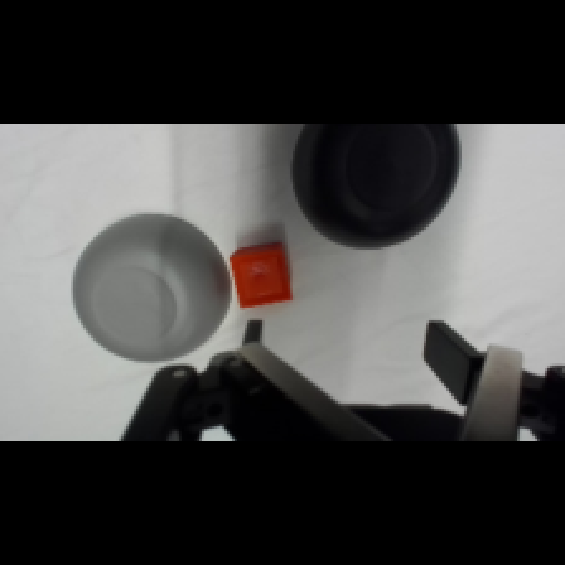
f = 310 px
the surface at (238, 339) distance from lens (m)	0.377
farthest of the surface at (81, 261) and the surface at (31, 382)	surface at (31, 382)
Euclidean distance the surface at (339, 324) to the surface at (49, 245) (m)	0.346
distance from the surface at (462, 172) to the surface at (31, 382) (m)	0.573
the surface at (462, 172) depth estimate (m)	0.337
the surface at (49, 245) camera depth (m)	0.343
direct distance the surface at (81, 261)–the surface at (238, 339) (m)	0.186
